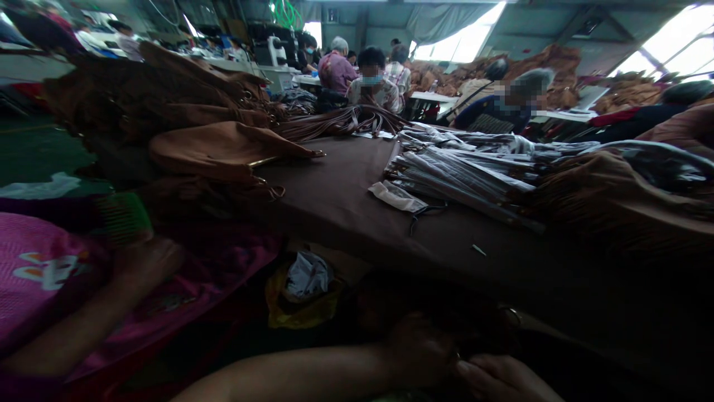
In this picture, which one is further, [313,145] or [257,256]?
[313,145]

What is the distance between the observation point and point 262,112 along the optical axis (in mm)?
660

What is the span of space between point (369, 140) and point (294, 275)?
77.0cm

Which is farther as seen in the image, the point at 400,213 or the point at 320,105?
the point at 320,105

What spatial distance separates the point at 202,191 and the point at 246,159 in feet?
0.495

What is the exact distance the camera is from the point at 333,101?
103.5 centimetres

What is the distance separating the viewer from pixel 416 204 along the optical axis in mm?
443

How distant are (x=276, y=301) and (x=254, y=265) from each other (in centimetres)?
22.6

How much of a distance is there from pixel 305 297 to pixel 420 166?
2.425 ft

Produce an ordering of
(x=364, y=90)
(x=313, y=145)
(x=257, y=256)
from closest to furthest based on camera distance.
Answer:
1. (x=257, y=256)
2. (x=313, y=145)
3. (x=364, y=90)

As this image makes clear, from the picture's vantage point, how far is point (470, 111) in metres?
1.258

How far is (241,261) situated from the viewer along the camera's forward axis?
0.506m

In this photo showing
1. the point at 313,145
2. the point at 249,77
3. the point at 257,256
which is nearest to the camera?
the point at 257,256

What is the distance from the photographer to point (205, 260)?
0.434 meters

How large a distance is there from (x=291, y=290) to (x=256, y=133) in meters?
0.731

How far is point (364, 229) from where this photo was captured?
0.359m

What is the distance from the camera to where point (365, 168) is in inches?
22.73

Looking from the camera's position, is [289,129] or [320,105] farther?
[320,105]

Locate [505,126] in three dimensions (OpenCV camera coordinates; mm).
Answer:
(1014, -658, 1191)

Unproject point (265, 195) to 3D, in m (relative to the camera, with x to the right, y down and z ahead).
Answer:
(-0.225, -0.012, 0.423)

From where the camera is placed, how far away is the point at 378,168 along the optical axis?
58.1 centimetres

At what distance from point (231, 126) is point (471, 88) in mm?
2254

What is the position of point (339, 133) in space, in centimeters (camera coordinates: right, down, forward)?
(-8.3, -38.6, 76.8)
